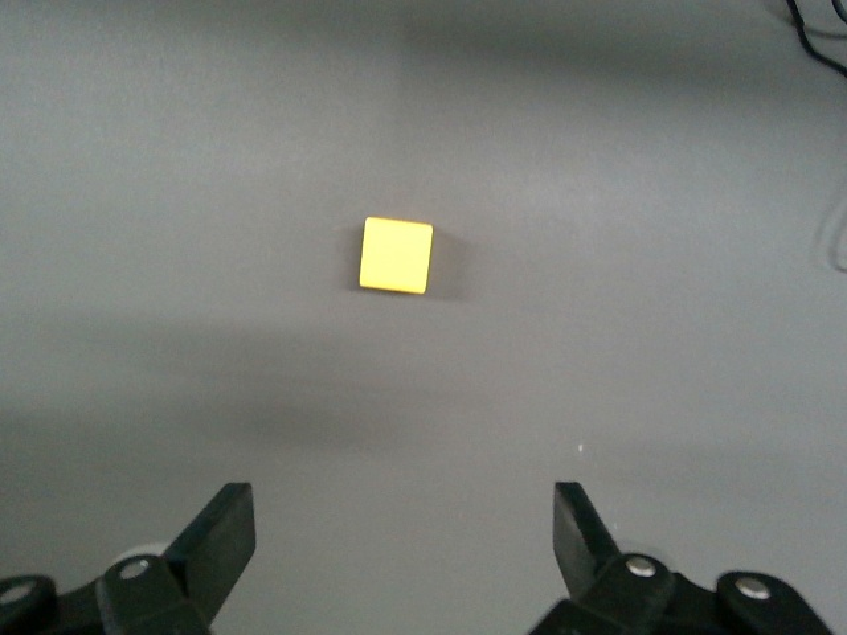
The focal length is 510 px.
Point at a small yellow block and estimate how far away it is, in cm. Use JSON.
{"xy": [395, 248], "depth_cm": 37.5}
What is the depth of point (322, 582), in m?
0.481
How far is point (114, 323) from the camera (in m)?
0.435
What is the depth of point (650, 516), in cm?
47.0
